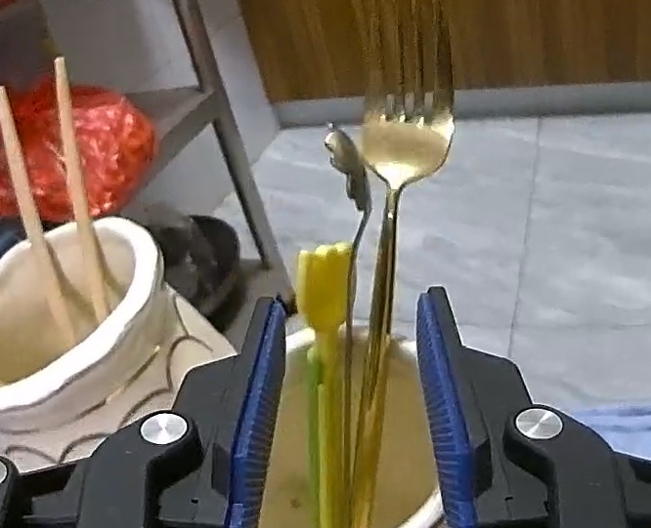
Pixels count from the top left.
The spot at pixel <425, 273> is more remote from the camera than the spot at pixel <119, 364> by 100cm.
The depth of the spot at pixel <570, 351> is 91cm.
In this image, the depth of the spot at pixel <164, 451> is roughly 8cm.
From the camera's viewpoint, the closer of the spot at pixel <586, 108> and the spot at pixel <455, 374> is the spot at pixel <455, 374>.
From the viewpoint of this photo, the spot at pixel <356, 121> is 168cm away.
